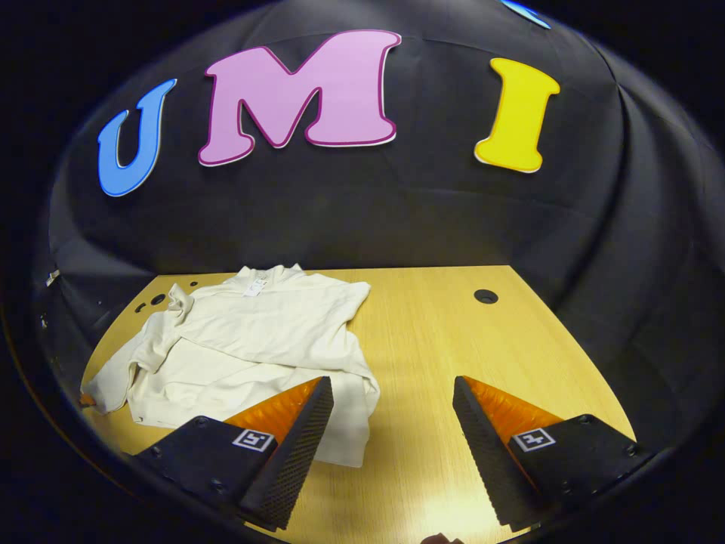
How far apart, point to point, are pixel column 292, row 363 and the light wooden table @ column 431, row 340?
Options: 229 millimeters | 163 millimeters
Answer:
229 millimeters
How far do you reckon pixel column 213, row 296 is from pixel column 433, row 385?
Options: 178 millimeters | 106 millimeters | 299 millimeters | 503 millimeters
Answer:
503 millimeters
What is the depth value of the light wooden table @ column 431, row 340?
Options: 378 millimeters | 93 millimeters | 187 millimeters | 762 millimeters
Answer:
378 millimeters
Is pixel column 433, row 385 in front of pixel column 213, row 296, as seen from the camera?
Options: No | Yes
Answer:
Yes
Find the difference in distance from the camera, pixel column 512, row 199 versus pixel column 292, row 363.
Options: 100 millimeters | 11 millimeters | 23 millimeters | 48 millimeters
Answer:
100 millimeters
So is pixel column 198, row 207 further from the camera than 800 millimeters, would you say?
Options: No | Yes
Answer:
No
